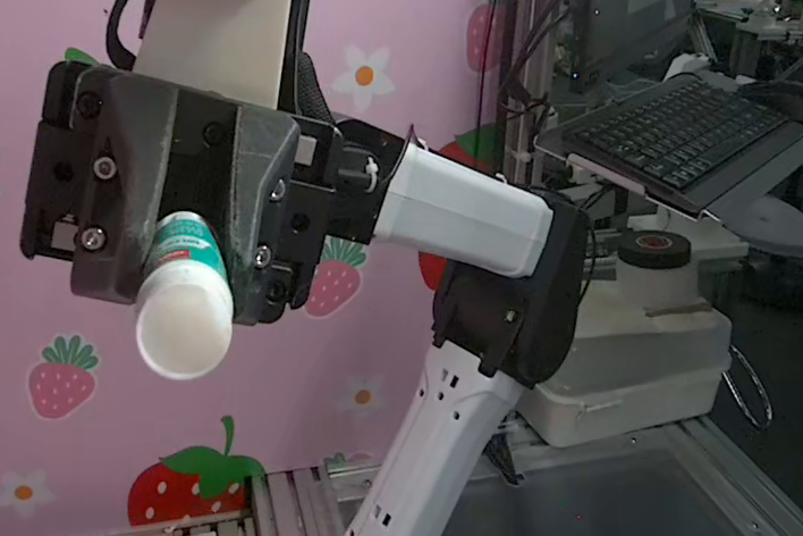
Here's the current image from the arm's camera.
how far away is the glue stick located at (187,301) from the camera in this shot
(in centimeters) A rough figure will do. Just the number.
20
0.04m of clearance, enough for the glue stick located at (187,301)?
yes
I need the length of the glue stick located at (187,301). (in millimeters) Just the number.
50
